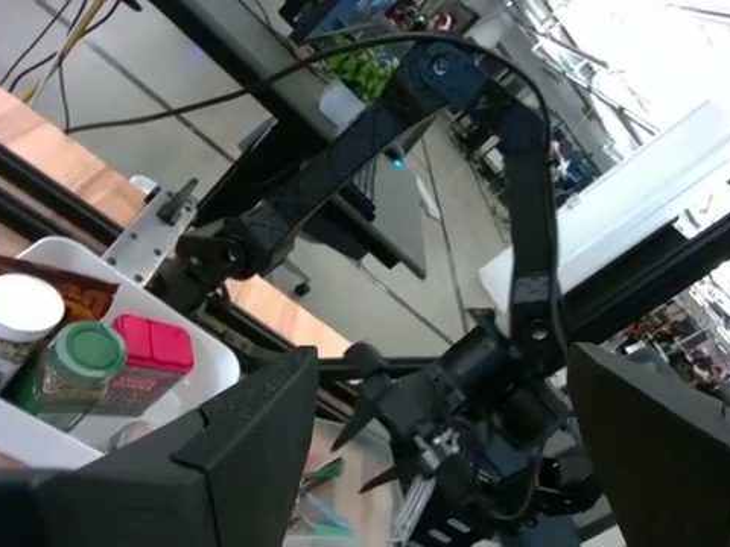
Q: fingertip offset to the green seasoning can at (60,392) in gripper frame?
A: Expressed in the hand's own frame, the displacement to the green seasoning can at (60,392) is 238 mm left, 127 mm down and 182 mm forward.
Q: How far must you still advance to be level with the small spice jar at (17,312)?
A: The remaining forward travel before the fingers are even with the small spice jar at (17,312) is 182 mm.
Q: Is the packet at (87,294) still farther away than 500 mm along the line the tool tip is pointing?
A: No
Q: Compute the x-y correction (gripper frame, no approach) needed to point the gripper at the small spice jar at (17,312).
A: The alignment correction needed for the small spice jar at (17,312) in the end effector's frame is 251 mm left and 69 mm down.
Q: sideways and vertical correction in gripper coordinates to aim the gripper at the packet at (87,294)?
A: Aligning the claw with the packet at (87,294) in gripper coordinates takes 239 mm left and 76 mm down.
